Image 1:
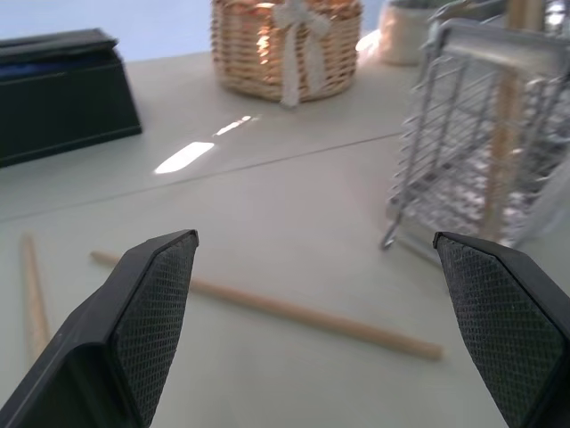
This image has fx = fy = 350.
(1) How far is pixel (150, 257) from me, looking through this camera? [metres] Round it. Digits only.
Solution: 0.08
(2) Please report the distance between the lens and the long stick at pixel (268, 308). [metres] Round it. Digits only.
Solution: 0.21
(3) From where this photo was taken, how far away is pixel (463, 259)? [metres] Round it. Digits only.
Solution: 0.09
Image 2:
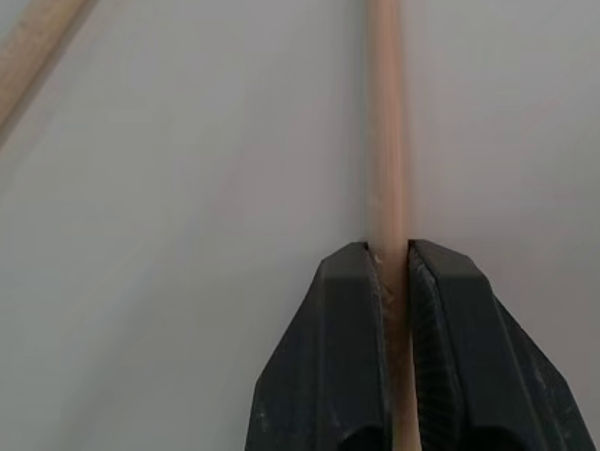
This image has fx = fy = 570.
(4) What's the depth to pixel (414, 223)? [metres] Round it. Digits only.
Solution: 0.10
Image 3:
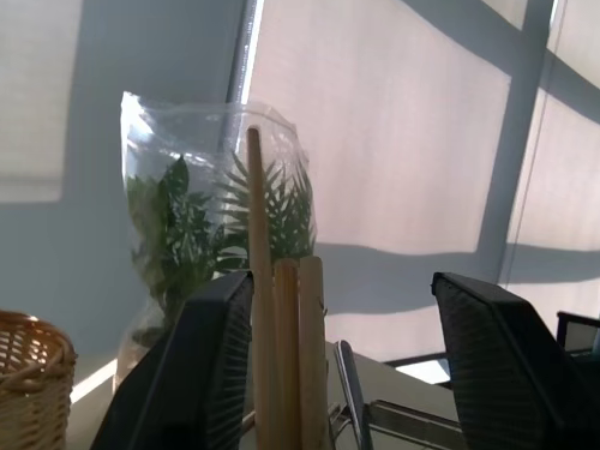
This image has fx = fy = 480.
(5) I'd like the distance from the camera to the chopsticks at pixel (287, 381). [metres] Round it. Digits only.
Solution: 0.12
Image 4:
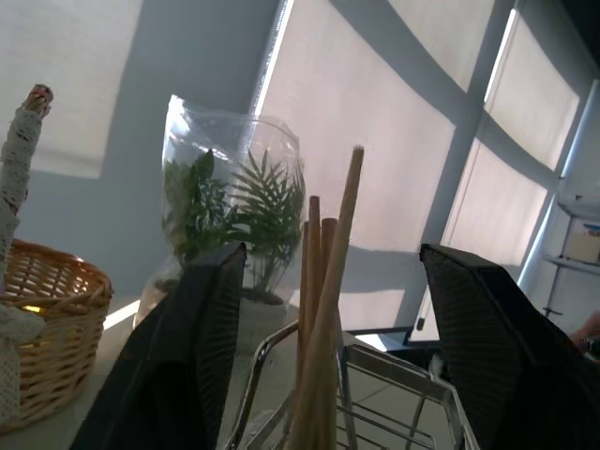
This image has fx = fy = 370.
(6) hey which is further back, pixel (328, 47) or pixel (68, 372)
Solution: pixel (328, 47)
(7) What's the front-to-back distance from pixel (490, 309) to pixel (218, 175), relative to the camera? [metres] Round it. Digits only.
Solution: 0.42
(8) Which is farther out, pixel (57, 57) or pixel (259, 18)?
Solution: pixel (259, 18)
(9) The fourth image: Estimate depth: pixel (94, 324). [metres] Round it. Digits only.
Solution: 0.31
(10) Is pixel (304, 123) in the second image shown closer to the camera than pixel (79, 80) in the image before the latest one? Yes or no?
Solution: yes
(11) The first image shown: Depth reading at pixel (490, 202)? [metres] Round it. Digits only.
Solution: 0.20
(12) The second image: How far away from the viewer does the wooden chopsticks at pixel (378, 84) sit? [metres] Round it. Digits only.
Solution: 0.10
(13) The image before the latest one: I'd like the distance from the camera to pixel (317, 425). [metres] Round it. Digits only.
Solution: 0.11
